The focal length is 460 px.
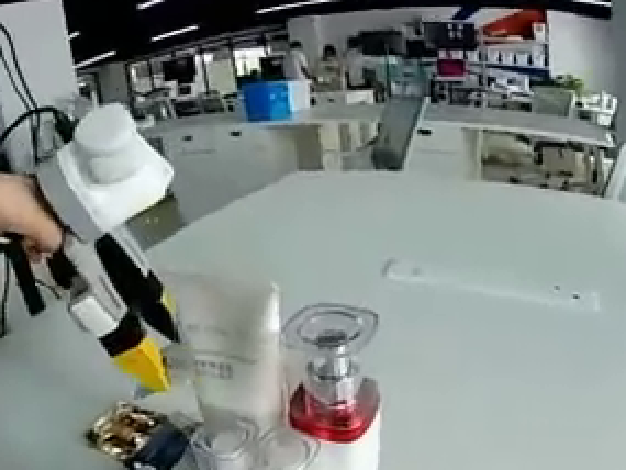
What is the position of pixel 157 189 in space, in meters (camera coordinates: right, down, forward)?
(-0.100, -0.032, 0.290)

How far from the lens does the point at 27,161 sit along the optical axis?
136.81 inches

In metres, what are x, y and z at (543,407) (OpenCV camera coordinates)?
(0.208, 0.137, 0.350)

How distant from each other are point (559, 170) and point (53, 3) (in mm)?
4920

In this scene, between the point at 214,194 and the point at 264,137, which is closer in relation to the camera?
the point at 264,137

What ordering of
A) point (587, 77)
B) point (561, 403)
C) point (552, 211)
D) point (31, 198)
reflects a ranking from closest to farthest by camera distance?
point (31, 198)
point (561, 403)
point (552, 211)
point (587, 77)

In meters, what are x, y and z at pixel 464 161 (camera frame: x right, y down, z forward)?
(0.808, -0.416, 2.374)

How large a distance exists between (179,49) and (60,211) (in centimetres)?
578.7

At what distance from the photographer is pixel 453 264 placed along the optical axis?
0.641 metres

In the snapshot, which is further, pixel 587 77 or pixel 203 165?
pixel 587 77

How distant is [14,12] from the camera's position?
341.4 cm

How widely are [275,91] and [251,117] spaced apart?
23.7 centimetres

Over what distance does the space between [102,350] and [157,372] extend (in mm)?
232

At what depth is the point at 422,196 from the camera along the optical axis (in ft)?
3.227

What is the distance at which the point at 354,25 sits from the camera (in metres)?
5.493

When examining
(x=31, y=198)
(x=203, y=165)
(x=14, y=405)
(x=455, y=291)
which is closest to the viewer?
(x=31, y=198)

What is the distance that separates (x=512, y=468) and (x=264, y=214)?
2.383 ft

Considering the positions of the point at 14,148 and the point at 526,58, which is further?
the point at 526,58

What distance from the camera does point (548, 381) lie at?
38.3 centimetres

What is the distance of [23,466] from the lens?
0.308 m

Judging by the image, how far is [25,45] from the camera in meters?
3.500

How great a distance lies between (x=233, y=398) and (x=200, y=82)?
5.705 meters

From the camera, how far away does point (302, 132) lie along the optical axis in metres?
3.038
